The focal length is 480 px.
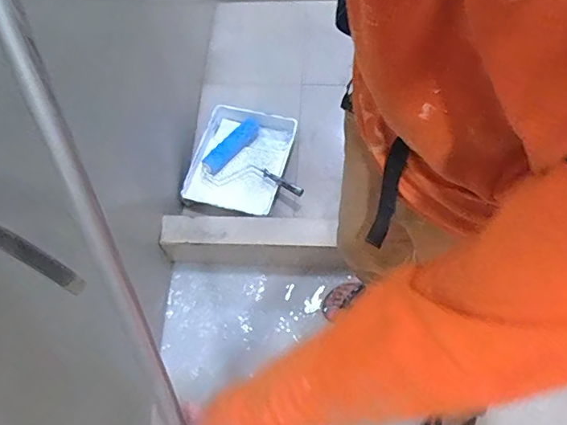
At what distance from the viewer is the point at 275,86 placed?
5.210ft

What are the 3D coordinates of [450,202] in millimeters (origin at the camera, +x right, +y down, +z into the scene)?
(169, -11, 494)

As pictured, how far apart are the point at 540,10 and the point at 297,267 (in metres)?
1.225

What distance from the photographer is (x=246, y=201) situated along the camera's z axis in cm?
141.2

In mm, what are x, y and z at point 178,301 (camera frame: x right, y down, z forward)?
(-293, 246, 1348)

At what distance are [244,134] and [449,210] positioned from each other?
108.4 centimetres

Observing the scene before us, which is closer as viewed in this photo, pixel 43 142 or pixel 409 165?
pixel 409 165

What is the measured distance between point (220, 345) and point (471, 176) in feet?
3.405

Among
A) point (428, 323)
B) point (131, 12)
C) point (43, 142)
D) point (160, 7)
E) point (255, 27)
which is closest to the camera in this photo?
point (428, 323)

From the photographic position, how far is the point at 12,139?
0.608 metres

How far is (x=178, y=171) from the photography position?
1.580m

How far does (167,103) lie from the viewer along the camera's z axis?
1564 millimetres

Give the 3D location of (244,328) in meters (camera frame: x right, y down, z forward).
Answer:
(-0.110, 0.315, 1.337)

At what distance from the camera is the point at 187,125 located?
1.656 meters

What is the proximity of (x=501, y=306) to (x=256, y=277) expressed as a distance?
113.9cm

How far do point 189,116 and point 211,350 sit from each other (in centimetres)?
80.4

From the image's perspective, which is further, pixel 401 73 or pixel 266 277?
pixel 266 277

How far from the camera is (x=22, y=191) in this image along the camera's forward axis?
668 mm

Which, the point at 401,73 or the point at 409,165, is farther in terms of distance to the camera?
the point at 409,165

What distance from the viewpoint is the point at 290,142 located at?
1.487 meters

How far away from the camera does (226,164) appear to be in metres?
1.471

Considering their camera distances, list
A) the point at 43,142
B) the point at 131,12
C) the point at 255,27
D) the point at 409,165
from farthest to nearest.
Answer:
the point at 255,27 > the point at 131,12 > the point at 43,142 > the point at 409,165

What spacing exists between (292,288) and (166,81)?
784 millimetres
